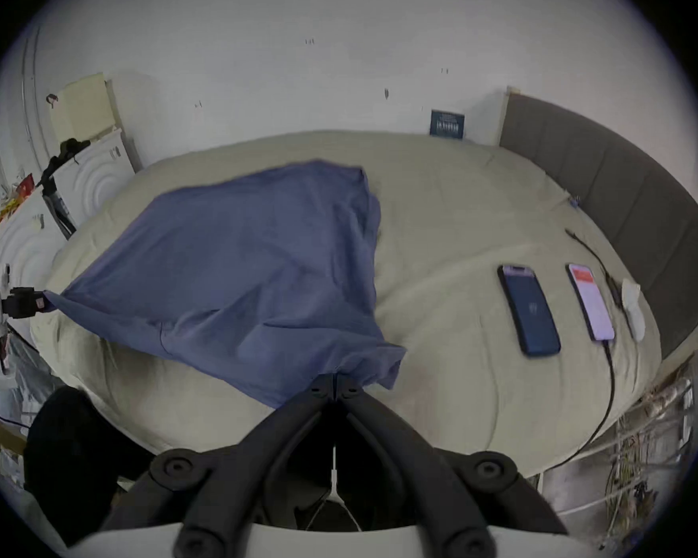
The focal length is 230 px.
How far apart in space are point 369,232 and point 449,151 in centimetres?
58.2

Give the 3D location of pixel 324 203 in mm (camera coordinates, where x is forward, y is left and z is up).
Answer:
(379, 42, 133)

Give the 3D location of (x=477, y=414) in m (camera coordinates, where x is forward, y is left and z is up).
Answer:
(0.176, -0.129, -0.134)

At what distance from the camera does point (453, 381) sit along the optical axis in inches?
7.93

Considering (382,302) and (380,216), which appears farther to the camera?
(380,216)

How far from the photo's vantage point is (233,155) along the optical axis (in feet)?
2.308

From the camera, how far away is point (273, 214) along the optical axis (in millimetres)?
372

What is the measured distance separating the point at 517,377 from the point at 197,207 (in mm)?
628

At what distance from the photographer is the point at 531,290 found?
0.886ft

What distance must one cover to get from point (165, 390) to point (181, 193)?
514mm

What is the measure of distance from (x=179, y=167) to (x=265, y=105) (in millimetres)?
510

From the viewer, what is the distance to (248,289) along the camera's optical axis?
253 millimetres

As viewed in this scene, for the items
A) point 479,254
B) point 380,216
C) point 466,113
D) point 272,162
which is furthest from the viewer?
point 466,113

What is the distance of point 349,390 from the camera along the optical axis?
87 millimetres

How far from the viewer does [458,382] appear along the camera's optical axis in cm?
20.1

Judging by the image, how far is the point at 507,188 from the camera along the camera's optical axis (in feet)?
1.519

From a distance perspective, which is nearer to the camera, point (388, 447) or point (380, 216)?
point (388, 447)

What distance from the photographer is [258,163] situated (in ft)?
1.938

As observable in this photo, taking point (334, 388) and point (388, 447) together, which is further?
point (334, 388)

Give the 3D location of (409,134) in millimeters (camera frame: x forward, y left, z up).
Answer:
(823, -267, 618)

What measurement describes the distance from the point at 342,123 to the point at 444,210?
840 millimetres

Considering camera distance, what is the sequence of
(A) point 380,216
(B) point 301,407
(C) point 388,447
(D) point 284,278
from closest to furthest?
1. (C) point 388,447
2. (B) point 301,407
3. (D) point 284,278
4. (A) point 380,216

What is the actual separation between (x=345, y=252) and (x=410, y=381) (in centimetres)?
18.4
